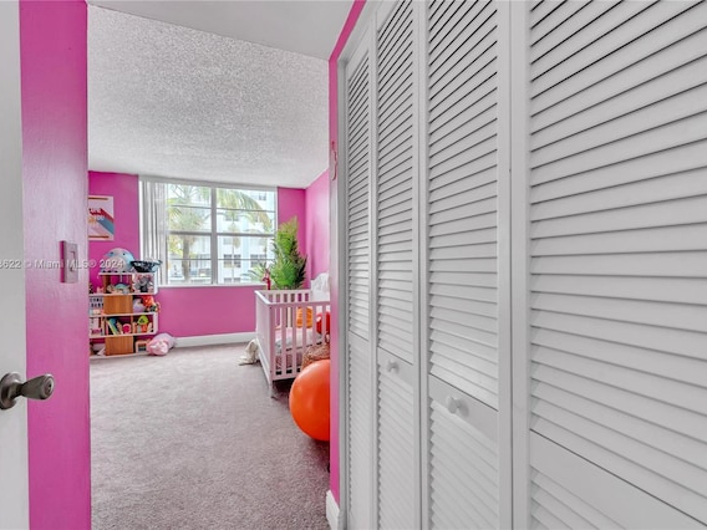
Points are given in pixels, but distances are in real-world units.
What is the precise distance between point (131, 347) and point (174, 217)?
6.12 feet

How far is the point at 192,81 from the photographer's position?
2.40m

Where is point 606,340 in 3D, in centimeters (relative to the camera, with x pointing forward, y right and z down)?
(48, 35, 11)

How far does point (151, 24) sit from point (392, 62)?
4.95 feet

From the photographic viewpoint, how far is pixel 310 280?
5531 mm

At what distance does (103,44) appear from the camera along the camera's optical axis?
2.00 m

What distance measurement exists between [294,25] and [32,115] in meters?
0.98

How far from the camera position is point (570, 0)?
1.74 ft

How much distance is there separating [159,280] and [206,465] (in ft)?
11.8

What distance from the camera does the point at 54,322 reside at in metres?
0.98

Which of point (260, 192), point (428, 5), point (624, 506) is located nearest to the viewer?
point (624, 506)

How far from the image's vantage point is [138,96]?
261 centimetres

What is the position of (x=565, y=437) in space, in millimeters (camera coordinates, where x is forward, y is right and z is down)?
(544, 333, 270)

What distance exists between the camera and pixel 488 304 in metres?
0.71

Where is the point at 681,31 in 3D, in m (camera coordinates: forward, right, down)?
(0.40, 0.38, -0.27)

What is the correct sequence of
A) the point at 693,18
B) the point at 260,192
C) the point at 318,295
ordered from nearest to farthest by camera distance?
1. the point at 693,18
2. the point at 318,295
3. the point at 260,192

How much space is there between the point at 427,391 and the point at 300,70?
217 centimetres

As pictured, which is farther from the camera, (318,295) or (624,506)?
(318,295)

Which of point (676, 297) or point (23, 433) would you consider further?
point (23, 433)

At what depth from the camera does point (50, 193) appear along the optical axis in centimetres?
96

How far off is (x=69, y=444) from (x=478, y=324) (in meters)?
1.22

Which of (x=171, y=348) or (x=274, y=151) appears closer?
(x=274, y=151)

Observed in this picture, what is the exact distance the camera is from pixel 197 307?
5.15 meters
